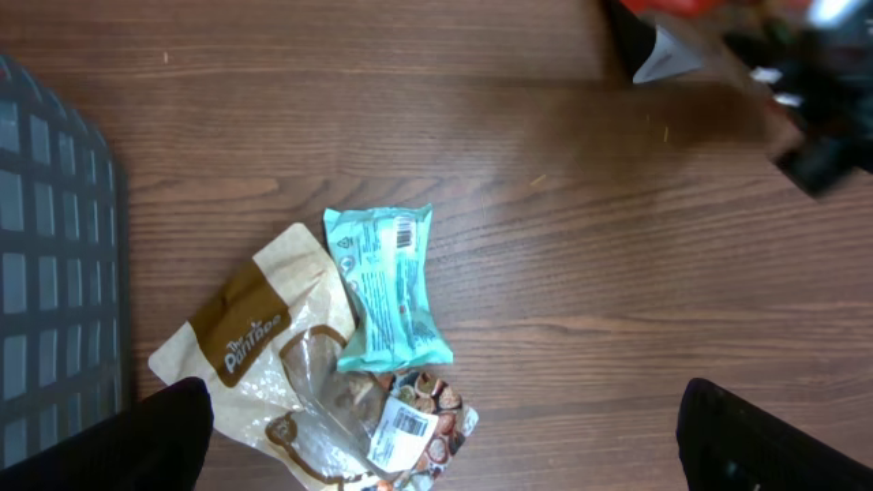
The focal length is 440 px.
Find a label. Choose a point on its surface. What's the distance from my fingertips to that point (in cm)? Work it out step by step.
Where the fingertips would meet: at (434, 403), depth: about 9.5 cm
Label: at (404, 431), depth: about 30.7 cm
Forward = object depth - fingertip depth = 30.7 - 9.5 = 21.2 cm
Right of the fingertips: about -2.3 cm
Down from the fingertips: about 9.5 cm
Straight-line distance = sqrt(forward^2 + right^2 + down^2) = sqrt(21.2^2 + (-2.3)^2 + 9.5^2) = 23.3 cm
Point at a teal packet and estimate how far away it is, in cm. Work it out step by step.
Position in the image: (377, 237)
Opposite edges: (380, 209), (396, 369)
Size in pixels = sqrt((396 - 380)^2 + (369 - 209)^2) = 161 px
Real size: about 12.2 cm
Depth = focal length * real size / size in pixels = 440 * 12.2 / 161 = 33.3 cm
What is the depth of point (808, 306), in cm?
41.9
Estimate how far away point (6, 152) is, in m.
0.200
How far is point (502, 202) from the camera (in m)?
0.379
